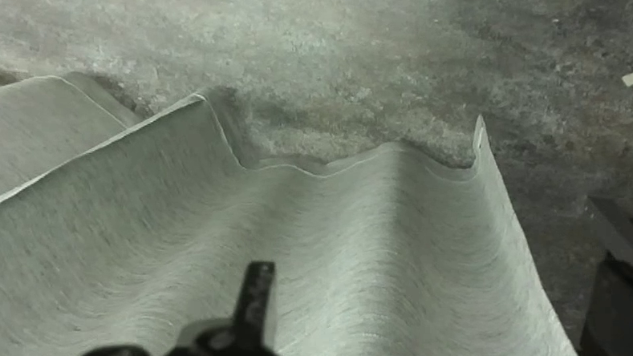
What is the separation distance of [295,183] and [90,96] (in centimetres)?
57.2

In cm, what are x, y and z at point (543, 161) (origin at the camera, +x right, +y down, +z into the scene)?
(57.3, -4.1, 148.7)

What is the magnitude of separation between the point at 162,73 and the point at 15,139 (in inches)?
21.97

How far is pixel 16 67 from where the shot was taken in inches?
65.27

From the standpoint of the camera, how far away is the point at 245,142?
1.544 meters

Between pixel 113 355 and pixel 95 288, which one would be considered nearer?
pixel 113 355

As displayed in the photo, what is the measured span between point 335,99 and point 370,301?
98.6cm

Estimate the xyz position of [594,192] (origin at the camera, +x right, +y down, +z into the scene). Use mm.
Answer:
(703, 38, 1489)

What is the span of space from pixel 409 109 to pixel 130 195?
0.819 m

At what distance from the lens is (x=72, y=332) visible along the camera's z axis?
0.664m

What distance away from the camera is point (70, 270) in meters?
0.734

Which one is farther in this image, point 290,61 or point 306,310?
point 290,61

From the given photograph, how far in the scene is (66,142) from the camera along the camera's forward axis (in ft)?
3.922

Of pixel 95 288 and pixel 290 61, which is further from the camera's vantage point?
pixel 290 61

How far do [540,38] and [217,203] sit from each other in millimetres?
866

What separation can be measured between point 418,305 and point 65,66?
134.5 cm

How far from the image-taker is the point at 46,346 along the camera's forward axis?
2.078ft

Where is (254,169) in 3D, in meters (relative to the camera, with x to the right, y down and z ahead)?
(-0.151, -0.020, 1.442)

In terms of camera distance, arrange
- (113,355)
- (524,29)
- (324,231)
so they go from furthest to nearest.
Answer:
(524,29), (324,231), (113,355)

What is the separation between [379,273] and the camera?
66.3cm

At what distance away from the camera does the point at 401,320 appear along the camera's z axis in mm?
576

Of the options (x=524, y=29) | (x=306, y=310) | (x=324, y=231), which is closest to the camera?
(x=306, y=310)

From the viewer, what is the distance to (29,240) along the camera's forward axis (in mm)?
690
